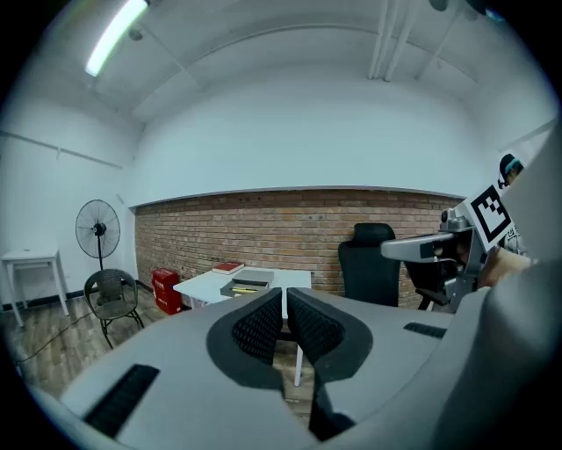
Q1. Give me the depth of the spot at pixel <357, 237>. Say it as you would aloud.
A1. Eight hundred fifty-eight millimetres

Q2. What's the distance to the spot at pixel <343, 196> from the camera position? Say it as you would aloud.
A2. One thousand ten millimetres

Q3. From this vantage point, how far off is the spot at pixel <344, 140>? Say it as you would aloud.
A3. Eight hundred seventy-one millimetres

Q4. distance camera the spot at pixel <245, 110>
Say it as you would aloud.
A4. One thousand fifty-six millimetres

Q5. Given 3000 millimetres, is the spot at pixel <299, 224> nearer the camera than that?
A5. Yes

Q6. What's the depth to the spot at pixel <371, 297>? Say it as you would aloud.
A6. Seven hundred seventy-seven millimetres

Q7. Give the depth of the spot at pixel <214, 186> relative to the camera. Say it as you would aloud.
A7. One thousand eighty-seven millimetres

